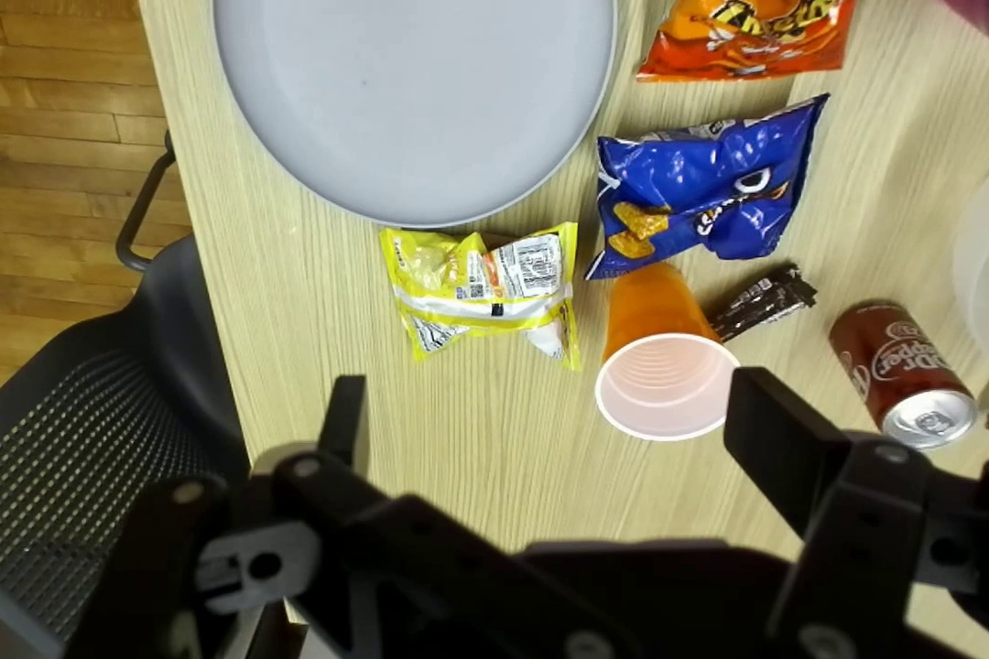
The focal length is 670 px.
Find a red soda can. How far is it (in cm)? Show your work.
Position in the image: (897, 366)
Opposite edges: (846, 308), (949, 442)
Span in pixels = sqrt((949 - 846)**2 + (442 - 308)**2) = 169 px
Real span ~ 11.3 cm
Distance = focal length * real span / span in pixels = 670 * 11.3 / 169 = 44.8 cm
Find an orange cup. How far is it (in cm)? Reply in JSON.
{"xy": [659, 366], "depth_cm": 50.0}
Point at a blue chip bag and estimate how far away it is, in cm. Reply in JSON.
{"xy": [710, 187], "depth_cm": 43.0}
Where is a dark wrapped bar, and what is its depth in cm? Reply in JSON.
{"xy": [765, 302], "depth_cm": 50.3}
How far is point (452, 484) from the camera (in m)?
0.691
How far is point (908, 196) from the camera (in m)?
0.448
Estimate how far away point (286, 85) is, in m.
0.478
